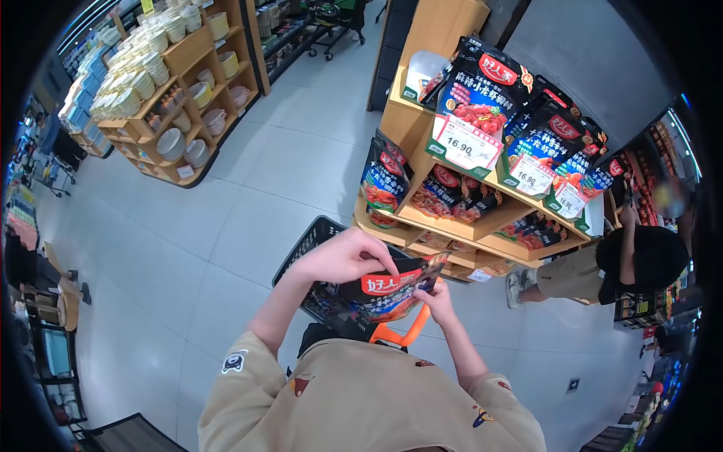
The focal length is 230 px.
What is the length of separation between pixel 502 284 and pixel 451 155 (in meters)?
1.603

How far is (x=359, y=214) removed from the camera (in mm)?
1191

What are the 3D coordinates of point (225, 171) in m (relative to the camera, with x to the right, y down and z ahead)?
(-1.096, -0.524, 1.637)

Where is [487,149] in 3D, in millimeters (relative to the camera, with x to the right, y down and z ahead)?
(294, -193, 441)

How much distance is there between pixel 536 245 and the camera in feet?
2.683

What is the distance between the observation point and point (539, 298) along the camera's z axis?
4.478 feet

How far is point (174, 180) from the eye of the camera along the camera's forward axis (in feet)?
4.721

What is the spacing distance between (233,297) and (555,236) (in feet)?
5.926

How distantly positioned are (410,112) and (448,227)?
0.474 metres

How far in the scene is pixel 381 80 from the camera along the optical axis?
1.707 metres

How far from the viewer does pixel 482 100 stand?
0.422 metres

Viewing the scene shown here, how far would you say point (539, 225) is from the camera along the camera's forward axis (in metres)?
0.711

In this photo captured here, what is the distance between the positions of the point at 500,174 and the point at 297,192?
141.1cm

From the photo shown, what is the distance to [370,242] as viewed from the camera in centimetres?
28.4

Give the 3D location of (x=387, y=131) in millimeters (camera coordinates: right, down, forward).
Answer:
(97, -343, 711)

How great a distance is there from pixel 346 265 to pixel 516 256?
0.996 m

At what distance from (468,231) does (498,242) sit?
186 millimetres

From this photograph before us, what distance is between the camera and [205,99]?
122.7cm
